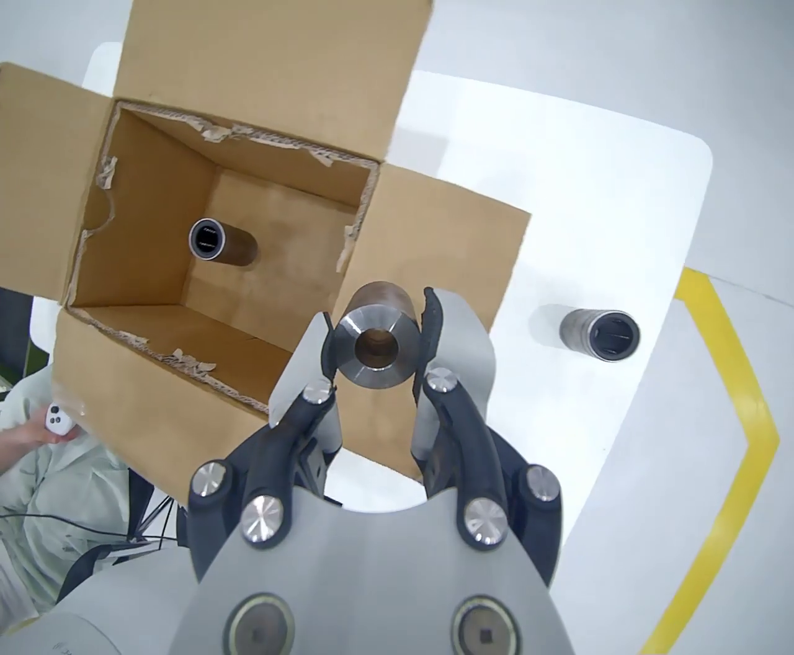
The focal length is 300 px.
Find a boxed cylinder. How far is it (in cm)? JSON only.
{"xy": [219, 241], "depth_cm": 35.0}
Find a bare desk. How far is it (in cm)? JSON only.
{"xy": [588, 205], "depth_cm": 34.0}
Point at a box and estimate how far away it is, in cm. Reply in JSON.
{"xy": [260, 81], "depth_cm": 23.4}
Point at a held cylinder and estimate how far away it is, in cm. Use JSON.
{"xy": [376, 340], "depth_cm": 12.7}
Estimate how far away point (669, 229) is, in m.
0.321
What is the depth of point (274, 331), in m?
0.418
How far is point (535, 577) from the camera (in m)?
0.050
